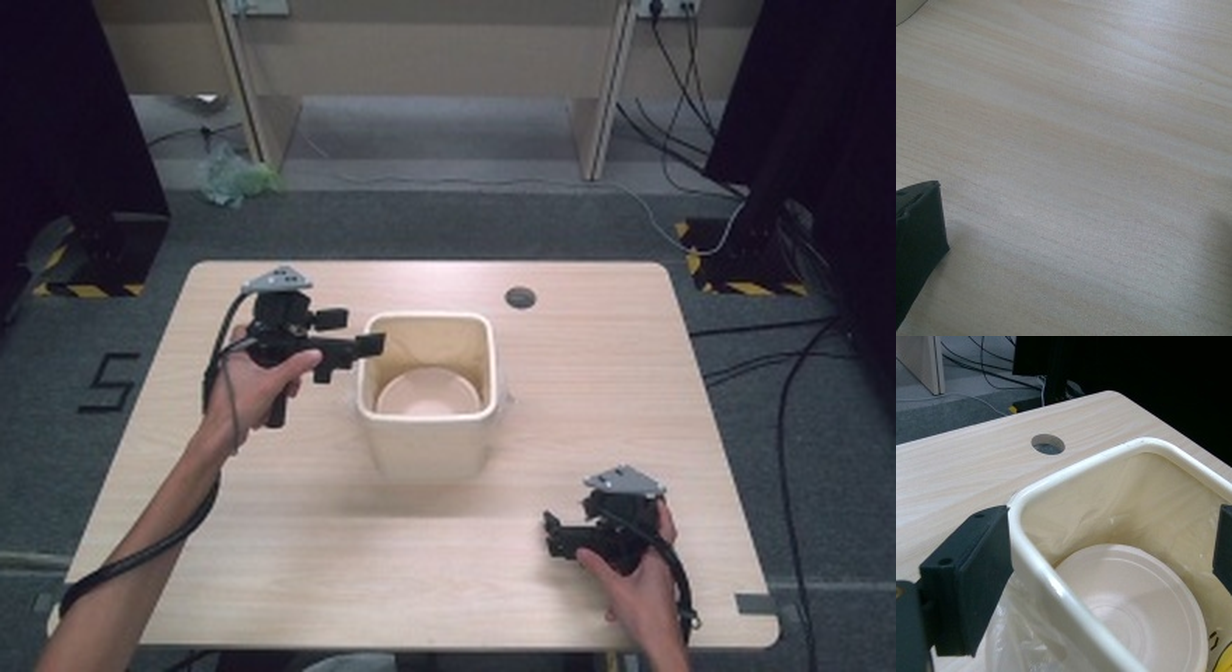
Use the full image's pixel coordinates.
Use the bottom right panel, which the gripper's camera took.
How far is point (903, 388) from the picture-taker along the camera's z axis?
1.647 m

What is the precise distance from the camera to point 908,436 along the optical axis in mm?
1400

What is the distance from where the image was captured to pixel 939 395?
1667 millimetres

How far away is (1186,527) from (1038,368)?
65.71 inches

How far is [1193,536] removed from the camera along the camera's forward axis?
243mm

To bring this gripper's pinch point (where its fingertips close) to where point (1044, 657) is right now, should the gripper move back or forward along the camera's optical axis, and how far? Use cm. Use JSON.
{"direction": "forward", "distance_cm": 5.1}

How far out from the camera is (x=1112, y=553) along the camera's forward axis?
266mm

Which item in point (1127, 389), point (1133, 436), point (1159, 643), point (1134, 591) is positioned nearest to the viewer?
point (1159, 643)

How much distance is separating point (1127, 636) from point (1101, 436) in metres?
0.337

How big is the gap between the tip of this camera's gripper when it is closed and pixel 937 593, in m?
0.066

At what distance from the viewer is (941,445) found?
40.4 centimetres

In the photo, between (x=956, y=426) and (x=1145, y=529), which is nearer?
(x=1145, y=529)

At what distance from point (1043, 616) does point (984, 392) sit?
1.840m

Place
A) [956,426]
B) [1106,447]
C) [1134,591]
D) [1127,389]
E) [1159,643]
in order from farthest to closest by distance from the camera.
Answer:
[956,426]
[1127,389]
[1106,447]
[1134,591]
[1159,643]

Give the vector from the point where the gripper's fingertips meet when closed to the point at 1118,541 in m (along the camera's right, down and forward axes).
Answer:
(0.032, 0.029, 0.177)

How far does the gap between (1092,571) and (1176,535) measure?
0.079 meters

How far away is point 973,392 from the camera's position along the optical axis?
5.772 feet

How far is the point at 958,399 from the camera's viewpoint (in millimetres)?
1677

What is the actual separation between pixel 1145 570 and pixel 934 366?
165.7 cm

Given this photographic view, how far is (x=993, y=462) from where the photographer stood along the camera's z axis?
0.401 meters

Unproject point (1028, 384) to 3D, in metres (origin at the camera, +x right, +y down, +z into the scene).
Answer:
(-0.222, -0.760, 1.943)

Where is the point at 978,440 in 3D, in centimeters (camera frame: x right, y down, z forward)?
(-11.7, -8.7, 42.6)

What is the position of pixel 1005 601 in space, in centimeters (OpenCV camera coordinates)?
(-3.1, 5.2, 16.6)

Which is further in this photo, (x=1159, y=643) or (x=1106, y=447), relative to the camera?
(x=1106, y=447)

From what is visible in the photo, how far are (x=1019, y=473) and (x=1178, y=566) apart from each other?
22.6 centimetres

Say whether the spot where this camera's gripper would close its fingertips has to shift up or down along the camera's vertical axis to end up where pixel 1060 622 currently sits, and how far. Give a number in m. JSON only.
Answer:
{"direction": "down", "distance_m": 0.044}
